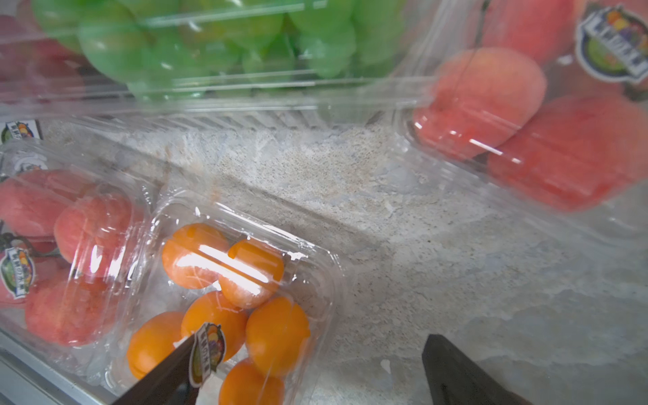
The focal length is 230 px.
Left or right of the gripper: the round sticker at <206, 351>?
left
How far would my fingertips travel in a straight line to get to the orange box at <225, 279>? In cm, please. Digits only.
5.5
